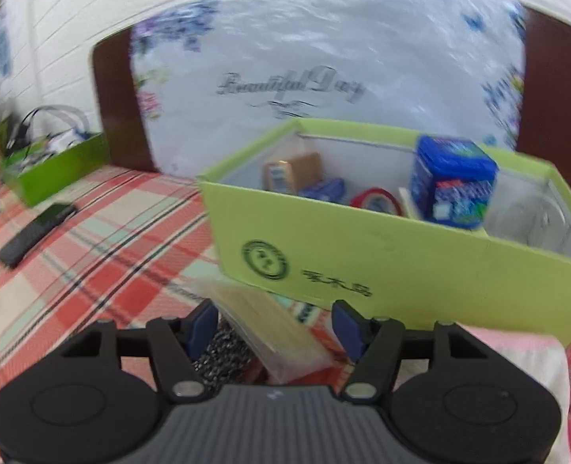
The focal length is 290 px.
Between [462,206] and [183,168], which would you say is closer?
[462,206]

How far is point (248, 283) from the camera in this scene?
227 mm

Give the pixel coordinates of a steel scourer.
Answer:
(226, 353)

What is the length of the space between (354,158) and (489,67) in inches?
6.68

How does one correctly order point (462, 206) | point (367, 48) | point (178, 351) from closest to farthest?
point (178, 351), point (462, 206), point (367, 48)

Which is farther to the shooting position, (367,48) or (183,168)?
(183,168)

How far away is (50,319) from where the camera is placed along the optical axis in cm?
19.6

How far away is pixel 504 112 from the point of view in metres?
0.198

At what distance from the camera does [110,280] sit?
0.237 meters

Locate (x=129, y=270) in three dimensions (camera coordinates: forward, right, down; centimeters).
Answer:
(24.7, -14.6, 3.6)

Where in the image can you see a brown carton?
(293, 171)

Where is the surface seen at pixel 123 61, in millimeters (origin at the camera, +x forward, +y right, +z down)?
(359, -255, -273)

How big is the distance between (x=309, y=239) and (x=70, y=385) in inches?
5.58

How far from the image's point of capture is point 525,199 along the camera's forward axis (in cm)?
21.6

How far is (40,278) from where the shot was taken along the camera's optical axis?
0.239 meters

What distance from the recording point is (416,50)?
209 mm

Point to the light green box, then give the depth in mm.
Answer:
(372, 262), 157 mm

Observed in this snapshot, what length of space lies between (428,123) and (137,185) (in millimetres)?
397

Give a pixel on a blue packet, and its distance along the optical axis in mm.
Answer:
(453, 182), 178 mm

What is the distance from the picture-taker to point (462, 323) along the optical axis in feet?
0.493

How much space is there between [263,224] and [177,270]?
0.361 feet

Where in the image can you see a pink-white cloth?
[519,353]
